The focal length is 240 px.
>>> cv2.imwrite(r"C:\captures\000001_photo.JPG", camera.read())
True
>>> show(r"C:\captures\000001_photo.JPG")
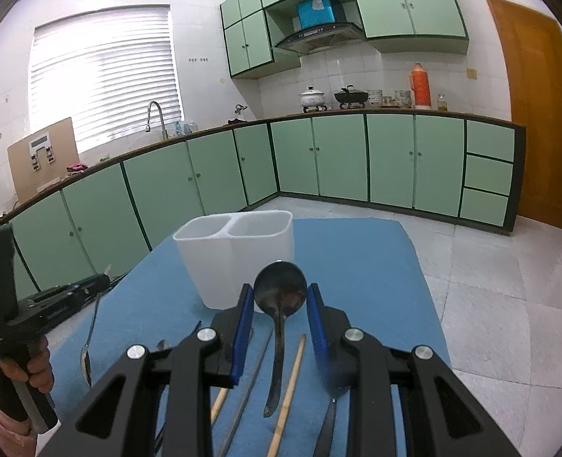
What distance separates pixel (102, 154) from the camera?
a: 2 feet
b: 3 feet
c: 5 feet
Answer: c
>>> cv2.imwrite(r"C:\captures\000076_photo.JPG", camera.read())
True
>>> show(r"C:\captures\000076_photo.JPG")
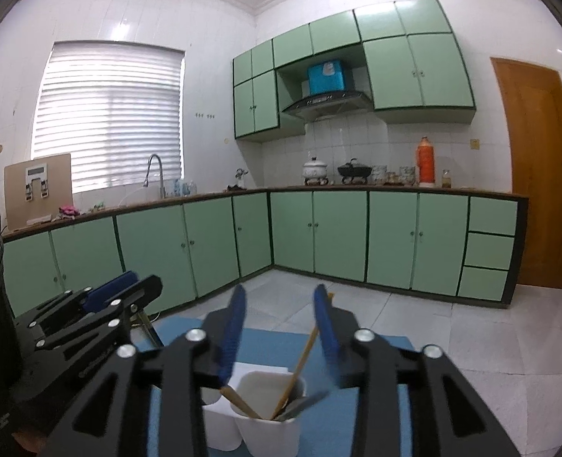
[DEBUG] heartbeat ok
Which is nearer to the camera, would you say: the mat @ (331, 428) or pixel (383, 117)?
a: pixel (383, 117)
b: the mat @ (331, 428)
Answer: b
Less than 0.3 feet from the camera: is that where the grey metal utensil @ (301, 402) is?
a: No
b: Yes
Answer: a
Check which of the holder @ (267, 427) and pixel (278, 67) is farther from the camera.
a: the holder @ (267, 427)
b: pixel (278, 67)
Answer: b
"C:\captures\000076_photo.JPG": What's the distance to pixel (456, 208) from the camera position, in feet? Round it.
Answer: 4 feet.
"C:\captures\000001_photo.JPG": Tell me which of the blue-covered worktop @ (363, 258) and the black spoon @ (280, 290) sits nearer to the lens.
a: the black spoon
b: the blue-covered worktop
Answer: a
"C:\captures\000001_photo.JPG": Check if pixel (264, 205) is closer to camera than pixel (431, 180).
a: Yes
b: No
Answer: b
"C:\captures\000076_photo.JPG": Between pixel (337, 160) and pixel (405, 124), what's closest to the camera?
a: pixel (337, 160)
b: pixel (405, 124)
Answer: b
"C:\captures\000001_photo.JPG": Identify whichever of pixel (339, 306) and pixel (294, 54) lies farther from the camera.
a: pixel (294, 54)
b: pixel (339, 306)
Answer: a
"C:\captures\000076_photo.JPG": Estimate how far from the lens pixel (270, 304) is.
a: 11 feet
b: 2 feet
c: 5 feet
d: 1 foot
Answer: c
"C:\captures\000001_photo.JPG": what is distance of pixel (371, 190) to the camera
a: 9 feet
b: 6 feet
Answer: b
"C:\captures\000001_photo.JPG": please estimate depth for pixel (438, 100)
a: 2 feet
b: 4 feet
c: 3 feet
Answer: b
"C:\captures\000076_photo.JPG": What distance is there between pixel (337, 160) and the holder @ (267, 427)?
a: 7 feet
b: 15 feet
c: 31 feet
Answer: a
